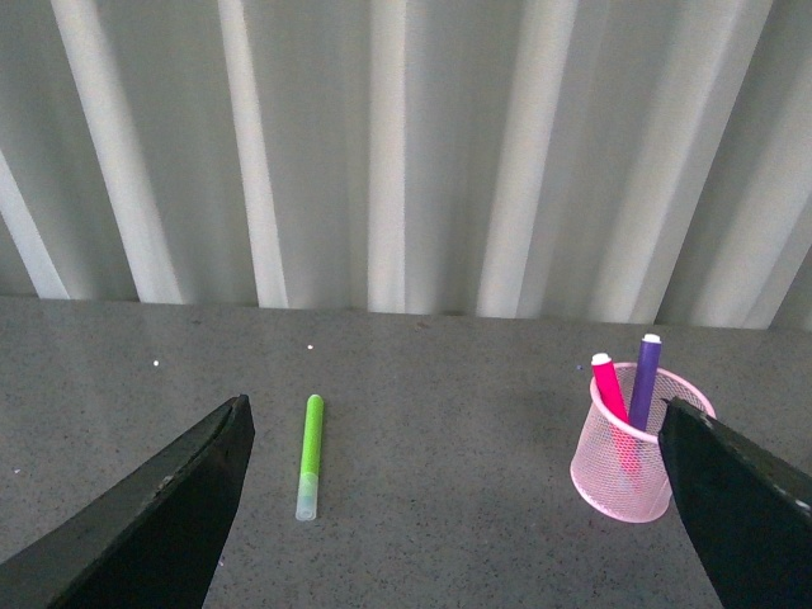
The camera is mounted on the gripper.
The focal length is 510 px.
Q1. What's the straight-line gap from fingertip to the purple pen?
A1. Approximately 35.0 centimetres

